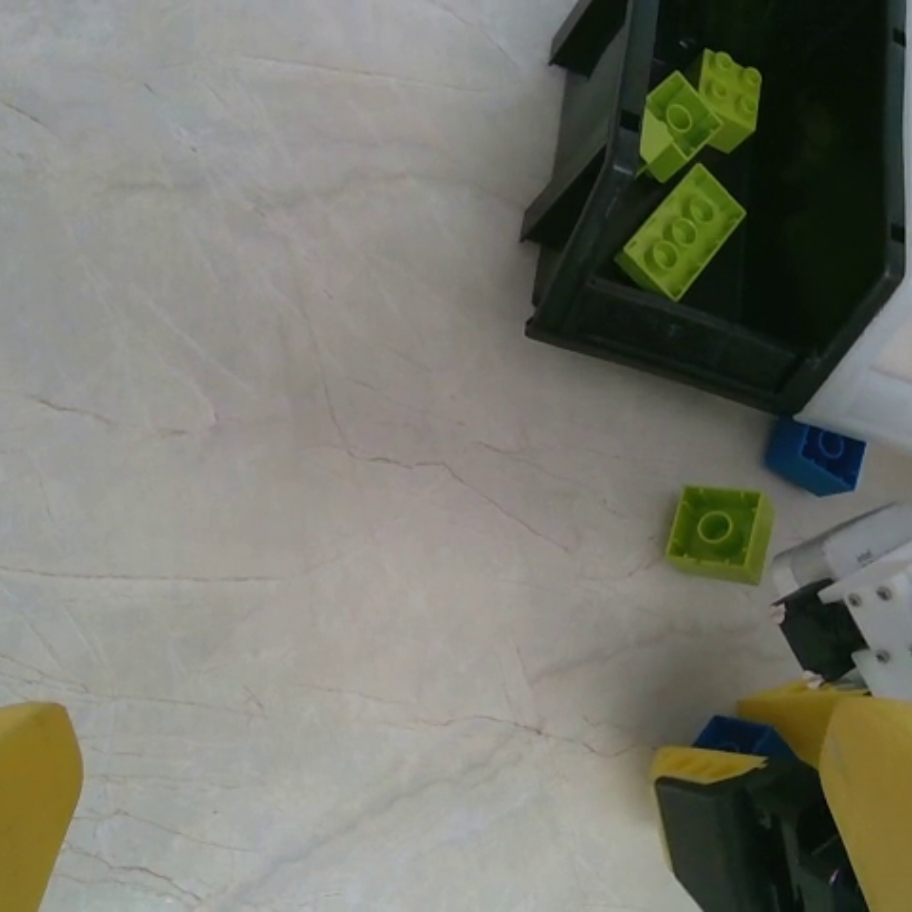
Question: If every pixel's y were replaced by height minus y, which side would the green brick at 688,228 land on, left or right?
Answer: right

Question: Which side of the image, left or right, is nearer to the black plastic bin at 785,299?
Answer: right

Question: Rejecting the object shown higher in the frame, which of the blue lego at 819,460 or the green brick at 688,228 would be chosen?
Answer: the blue lego

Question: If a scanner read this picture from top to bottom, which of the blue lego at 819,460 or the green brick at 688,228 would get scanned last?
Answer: the blue lego

